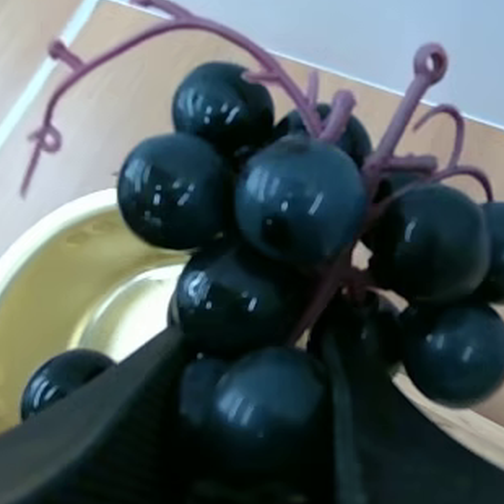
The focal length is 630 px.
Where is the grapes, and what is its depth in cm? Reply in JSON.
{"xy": [312, 251], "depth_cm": 10.5}
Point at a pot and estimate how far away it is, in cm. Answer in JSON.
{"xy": [52, 308], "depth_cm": 33.8}
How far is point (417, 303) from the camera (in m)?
0.12
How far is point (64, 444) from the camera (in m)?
0.07
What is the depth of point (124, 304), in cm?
36.2
